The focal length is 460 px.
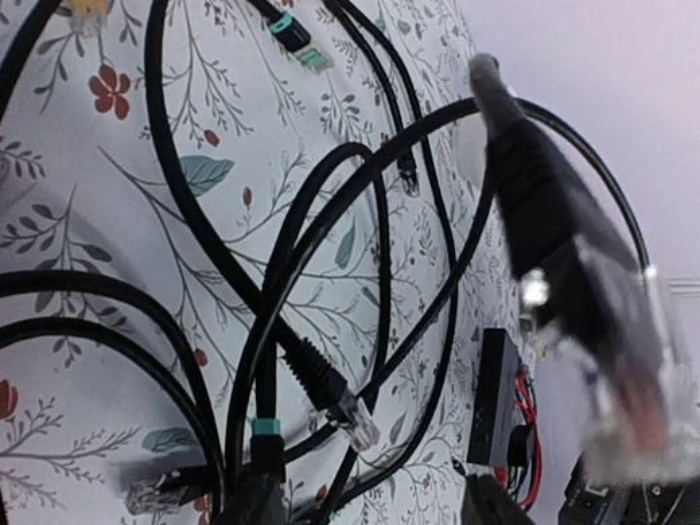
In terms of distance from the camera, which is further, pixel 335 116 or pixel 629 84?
pixel 629 84

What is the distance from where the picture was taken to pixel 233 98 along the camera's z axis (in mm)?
189

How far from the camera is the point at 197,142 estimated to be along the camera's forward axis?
0.172 meters

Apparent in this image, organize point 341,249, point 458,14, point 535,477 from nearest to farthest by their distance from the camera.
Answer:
point 341,249 → point 458,14 → point 535,477

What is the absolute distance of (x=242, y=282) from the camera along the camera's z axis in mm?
148

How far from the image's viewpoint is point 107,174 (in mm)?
137

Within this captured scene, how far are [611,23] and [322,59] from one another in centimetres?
45.0

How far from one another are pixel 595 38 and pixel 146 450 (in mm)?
624

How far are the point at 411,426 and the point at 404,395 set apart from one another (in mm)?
30

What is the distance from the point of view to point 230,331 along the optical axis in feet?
0.609

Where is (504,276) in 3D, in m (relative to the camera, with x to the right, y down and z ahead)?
(0.215, 0.020, 0.617)

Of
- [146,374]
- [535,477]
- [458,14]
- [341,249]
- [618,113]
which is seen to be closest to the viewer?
[146,374]

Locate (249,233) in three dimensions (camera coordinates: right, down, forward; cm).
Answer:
(-4.4, -1.3, 19.8)

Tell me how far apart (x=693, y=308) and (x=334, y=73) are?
961mm

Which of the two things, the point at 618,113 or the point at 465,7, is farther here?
the point at 618,113

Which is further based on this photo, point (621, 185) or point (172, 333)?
point (621, 185)

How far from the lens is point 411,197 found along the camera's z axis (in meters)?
0.348

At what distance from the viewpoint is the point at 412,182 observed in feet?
1.093

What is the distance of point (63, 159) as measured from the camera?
12.3 centimetres

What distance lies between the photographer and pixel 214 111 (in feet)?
0.591

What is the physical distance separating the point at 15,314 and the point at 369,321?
208 mm

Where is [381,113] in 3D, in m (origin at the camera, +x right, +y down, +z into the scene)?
(0.022, -0.105, 0.311)

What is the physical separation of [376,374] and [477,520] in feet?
0.665
